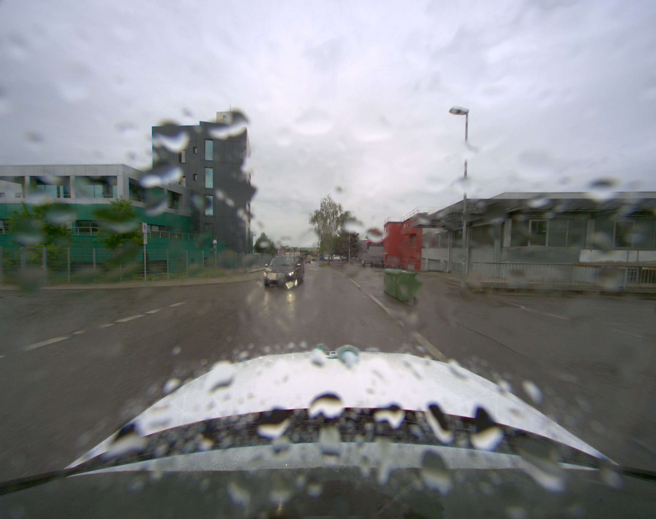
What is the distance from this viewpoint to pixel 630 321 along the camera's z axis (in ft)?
19.6

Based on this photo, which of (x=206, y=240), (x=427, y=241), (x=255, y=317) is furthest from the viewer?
(x=427, y=241)

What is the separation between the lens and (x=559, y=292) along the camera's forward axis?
35.3 ft

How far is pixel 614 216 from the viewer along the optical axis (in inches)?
659

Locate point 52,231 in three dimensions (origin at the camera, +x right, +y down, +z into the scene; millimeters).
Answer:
(-19913, -1857, 17434)

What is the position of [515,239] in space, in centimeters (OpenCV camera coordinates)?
(1312, -134, 1756)

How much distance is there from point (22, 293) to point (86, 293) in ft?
8.62

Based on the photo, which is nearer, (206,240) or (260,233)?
(206,240)

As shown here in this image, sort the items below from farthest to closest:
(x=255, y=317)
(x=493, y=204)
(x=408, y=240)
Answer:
1. (x=408, y=240)
2. (x=493, y=204)
3. (x=255, y=317)

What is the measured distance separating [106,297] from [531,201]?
22347 mm

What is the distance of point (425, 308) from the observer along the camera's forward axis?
740 cm

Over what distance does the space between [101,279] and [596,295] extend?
26225 mm

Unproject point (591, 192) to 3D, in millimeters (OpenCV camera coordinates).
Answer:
(17710, -4421, 16797)

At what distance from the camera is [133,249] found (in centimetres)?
1778

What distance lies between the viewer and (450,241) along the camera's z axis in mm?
26911

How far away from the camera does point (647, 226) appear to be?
16.6 meters

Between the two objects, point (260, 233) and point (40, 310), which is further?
point (260, 233)

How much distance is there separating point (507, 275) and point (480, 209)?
5.12 m

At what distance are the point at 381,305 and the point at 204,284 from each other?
42.6ft

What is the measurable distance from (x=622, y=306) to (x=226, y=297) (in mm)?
14294

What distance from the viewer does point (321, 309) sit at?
24.1 feet

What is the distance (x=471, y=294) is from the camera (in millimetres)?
10276

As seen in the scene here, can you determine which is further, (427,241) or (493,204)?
(427,241)
